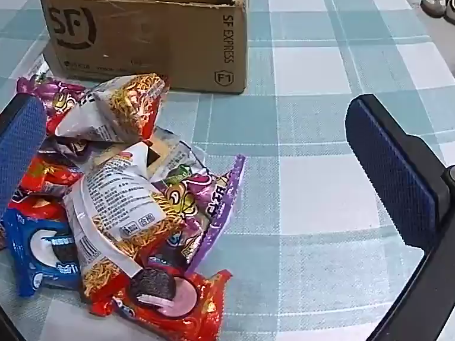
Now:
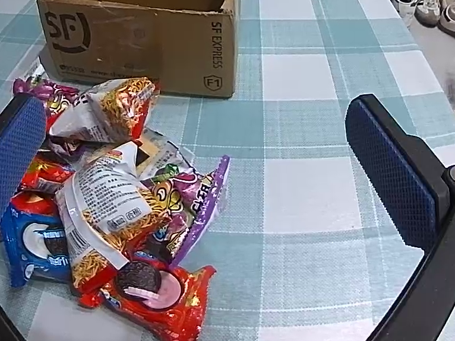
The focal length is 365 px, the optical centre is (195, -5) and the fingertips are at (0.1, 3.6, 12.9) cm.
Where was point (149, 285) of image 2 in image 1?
[163, 292]
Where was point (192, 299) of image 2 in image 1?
[208, 305]
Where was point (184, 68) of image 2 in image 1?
[194, 63]
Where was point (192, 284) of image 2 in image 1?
[208, 290]
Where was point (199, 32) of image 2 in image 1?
[209, 25]
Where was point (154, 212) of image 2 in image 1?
[168, 218]
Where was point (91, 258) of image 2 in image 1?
[102, 266]
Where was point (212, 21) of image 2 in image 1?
[223, 14]
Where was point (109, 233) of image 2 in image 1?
[121, 240]
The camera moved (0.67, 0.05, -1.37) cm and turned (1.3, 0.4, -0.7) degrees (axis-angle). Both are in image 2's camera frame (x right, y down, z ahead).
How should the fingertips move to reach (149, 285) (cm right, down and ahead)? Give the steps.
In image 1: (163, 292)
Lens distortion: too large to triangulate
Depth ≈ 18.0 cm
Right of the camera ≈ -3.0 cm
Down from the camera ≈ 18.8 cm
From the fingertips = (right, down, depth) - fingertips = (-3.0, 18.8, 18.0) - (0.1, 3.6, 12.9) = (-3.1, 15.2, 5.1) cm
Would the fingertips close on that exact spot? no
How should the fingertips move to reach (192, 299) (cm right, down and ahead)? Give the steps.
In image 1: (208, 305)
Lens distortion: too large to triangulate
Depth ≈ 17.7 cm
Right of the camera ≈ -0.2 cm
Down from the camera ≈ 19.9 cm
From the fingertips = (right, down, depth) - fingertips = (-0.2, 19.9, 17.7) - (0.1, 3.6, 12.9) = (-0.3, 16.3, 4.8) cm
Would the fingertips close on that exact spot? no
